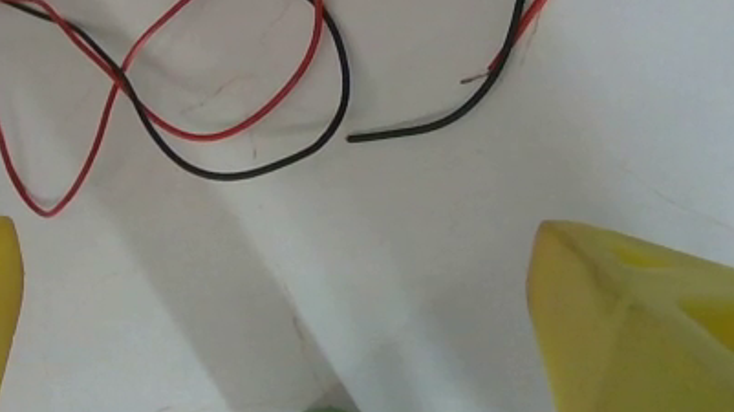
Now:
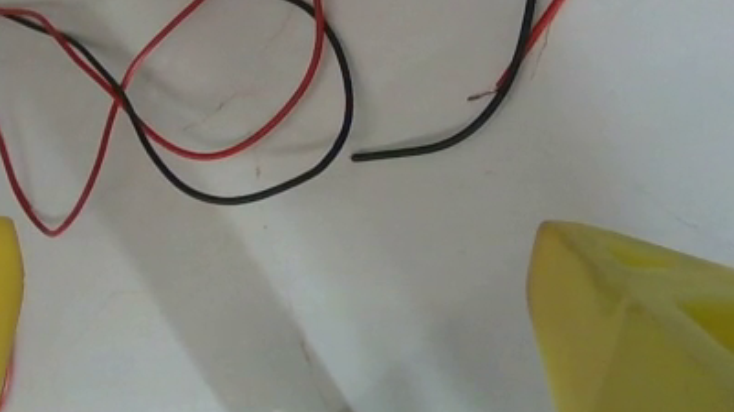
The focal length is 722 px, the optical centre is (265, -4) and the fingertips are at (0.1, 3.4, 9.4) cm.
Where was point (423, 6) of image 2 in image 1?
out of view
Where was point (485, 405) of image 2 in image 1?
[473, 378]
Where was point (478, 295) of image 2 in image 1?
[467, 271]
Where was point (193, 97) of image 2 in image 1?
[192, 81]
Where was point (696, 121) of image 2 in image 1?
[677, 103]
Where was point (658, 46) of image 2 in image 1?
[641, 32]
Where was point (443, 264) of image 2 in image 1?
[434, 241]
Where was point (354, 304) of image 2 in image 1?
[346, 281]
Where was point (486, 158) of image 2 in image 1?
[477, 138]
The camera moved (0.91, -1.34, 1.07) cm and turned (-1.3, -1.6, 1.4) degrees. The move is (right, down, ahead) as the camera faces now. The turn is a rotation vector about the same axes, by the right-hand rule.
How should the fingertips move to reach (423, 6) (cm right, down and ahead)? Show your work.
In image 1: out of view, so can't triangulate
Estimated depth ~ 28.6 cm
Right of the camera = (x - centre x) * depth / focal length = (423 - 265) * 28.6 / 722 = 6.3 cm
Down from the camera = (y - centre y) * depth / focal length = (6 - (-4)) * 28.6 / 722 = 0.4 cm
Offset = (right, down, depth) - fingertips = (6.3, 0.4, 28.6) - (0.1, 3.4, 9.4) = (6.2, -3.0, 19.2) cm
If I closed now, would that point be between the fingertips? no
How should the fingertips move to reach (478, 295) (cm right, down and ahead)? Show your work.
In image 1: (467, 271)
Lens distortion: small
Without the rotation = (467, 271) rotated by (1.3, 1.6, -1.4) degrees = (494, 249)
Shift in y = 249 - 295 = -46 px
Pixels from centre = 249 - (-4) = 253 px
Depth = (focal length * move down - pixels from centre * move ahead) / shift = (722 * (-1.34) - 253 * 1.07) / (-46) = (-967.48 - 270.71) / (-46) = -1238.19 / (-46) = 26.9 cm
Right of the camera = (x - centre x) * depth / focal length = (478 - 265) * 26.9 / 722 = 7.9 cm
Down from the camera = (y - centre y) * depth / focal length = (295 - (-4)) * 26.9 / 722 = 11.1 cm
Offset = (right, down, depth) - fingertips = (7.9, 11.1, 26.9) - (0.1, 3.4, 9.4) = (7.8, 7.7, 17.5) cm
If I closed now, would that point be between the fingertips? no
